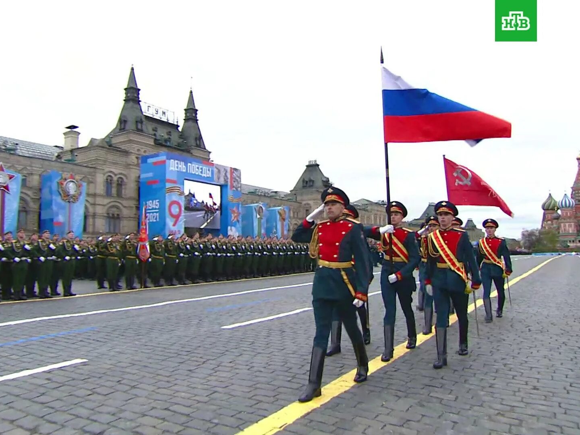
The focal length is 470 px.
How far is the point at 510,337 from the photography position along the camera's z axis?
787 cm

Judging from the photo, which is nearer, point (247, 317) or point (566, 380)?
point (566, 380)

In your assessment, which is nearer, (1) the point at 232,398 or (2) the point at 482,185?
(1) the point at 232,398

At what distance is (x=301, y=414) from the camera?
4.08 meters

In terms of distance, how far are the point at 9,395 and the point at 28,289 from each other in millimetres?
9236

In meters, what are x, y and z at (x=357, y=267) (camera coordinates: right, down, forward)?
(0.69, 0.52, 4.89)

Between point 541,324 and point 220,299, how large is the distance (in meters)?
7.46

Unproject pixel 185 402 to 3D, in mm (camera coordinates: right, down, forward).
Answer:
(-967, 1713, 4284)

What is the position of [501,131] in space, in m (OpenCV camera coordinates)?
(2.97, -1.20, 6.80)

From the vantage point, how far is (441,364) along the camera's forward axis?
5741 mm

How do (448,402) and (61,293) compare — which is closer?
(448,402)

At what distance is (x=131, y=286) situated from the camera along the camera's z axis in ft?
51.2

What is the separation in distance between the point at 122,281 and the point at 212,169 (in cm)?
2644

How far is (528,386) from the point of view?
5.03 m

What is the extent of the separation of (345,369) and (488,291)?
5654 millimetres

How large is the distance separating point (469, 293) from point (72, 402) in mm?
5029

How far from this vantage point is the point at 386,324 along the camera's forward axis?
6.28 m

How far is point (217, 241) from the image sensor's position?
19303 mm

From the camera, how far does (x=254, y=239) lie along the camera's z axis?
22469mm

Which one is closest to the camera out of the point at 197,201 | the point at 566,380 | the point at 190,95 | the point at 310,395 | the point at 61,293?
the point at 310,395

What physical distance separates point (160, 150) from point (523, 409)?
5677cm

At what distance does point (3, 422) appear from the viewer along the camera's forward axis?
375 centimetres

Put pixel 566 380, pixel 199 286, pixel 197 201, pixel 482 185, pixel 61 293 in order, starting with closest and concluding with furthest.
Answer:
1. pixel 566 380
2. pixel 482 185
3. pixel 61 293
4. pixel 199 286
5. pixel 197 201
